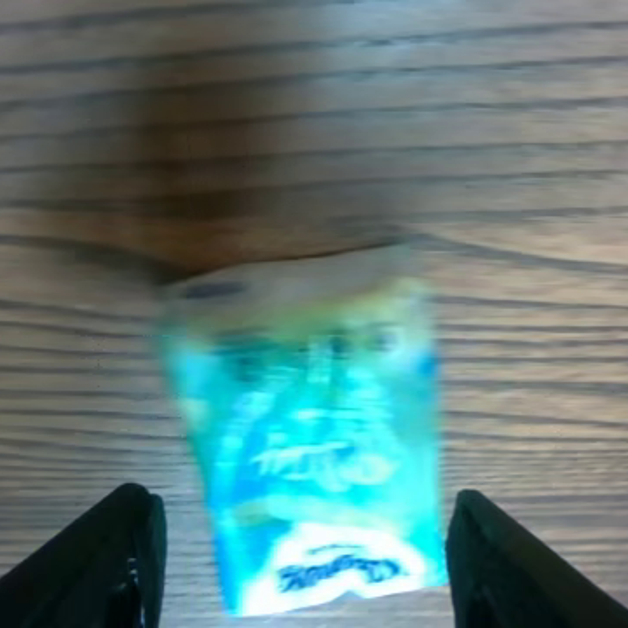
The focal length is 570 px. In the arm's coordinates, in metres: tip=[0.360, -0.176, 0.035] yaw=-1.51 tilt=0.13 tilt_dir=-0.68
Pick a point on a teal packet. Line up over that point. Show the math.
Teal packet: at (295, 337)
Where the gripper would land: (288, 464)
Gap right in the image ≈ 0.002 m
Gap up in the image ≈ 0.025 m
Image right, in the arm's axes = (cos(yaw), sin(yaw)) = (cos(-1.51), sin(-1.51)) = (0.061, -0.998)
Image up, in the arm's axes = (-sin(yaw), cos(yaw)) = (0.998, 0.061)
Move = gap right * image right + gap up * image up = 0.002 * (0.061, -0.998) + 0.025 * (0.998, 0.061) = (0.025, 0.000) m
Goal = tip + move = (0.360, -0.176) + (0.025, 0.000) = (0.385, -0.176) m
Distance to move = sqrt(0.025^2 + 0.000^2) = 0.025 m
Lined up to begin with (within 0.02 m)? 0.025 >= 0.02, so no
